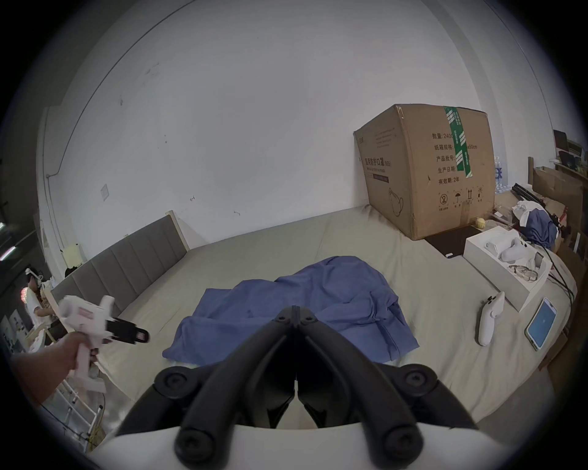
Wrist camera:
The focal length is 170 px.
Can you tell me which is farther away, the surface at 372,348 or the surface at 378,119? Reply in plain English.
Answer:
Comparing the surface at 372,348 with the surface at 378,119, the object at greater depth is the surface at 378,119.
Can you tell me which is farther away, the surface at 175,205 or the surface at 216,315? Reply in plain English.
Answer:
Comparing the surface at 175,205 with the surface at 216,315, the object at greater depth is the surface at 175,205.
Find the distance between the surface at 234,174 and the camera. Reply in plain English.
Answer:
Judging by eye, the surface at 234,174 is 111.6 centimetres from the camera.
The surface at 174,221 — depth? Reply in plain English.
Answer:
In this image, the depth of the surface at 174,221 is roughly 125.8 centimetres.
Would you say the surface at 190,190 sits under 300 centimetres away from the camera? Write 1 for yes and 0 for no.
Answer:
1
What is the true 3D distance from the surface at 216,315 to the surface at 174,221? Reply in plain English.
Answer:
Between the surface at 216,315 and the surface at 174,221, the distance is 116.2 centimetres.
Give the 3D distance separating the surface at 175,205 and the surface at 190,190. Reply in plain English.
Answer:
As the crow flies, the surface at 175,205 to the surface at 190,190 is 21.8 centimetres.
